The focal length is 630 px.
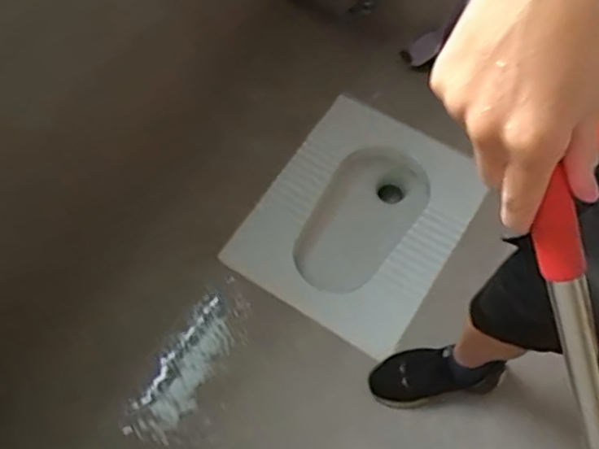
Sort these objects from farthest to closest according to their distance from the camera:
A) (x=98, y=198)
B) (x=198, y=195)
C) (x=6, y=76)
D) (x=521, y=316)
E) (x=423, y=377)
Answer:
1. (x=198, y=195)
2. (x=98, y=198)
3. (x=6, y=76)
4. (x=423, y=377)
5. (x=521, y=316)

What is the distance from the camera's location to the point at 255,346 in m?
1.371

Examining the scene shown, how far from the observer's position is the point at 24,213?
1.636 meters

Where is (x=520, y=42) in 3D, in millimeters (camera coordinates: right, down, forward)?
(103, -85, 294)

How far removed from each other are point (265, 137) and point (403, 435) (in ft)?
3.214

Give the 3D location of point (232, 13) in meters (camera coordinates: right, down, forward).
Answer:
(-0.175, -0.552, 1.641)

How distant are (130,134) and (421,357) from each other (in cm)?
93.1

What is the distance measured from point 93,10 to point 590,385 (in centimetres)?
139.1

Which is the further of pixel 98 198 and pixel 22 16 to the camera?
pixel 98 198

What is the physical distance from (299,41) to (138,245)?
2.461 ft

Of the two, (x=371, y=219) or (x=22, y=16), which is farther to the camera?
(x=371, y=219)

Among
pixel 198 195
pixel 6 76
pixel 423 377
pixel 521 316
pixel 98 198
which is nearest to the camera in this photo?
pixel 521 316

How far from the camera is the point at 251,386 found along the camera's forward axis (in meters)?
1.355

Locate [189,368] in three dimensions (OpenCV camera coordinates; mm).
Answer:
(-235, 306, 1336)

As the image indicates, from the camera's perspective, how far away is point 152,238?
5.990ft

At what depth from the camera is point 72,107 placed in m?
1.550

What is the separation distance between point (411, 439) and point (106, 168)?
1.020 metres

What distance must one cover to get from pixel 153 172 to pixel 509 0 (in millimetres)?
1512

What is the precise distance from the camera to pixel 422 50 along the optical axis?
1.619 metres

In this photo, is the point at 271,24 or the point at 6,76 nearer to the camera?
the point at 6,76

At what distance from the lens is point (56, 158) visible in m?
1.613

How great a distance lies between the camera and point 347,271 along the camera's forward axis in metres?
1.683

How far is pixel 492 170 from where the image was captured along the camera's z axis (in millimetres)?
340
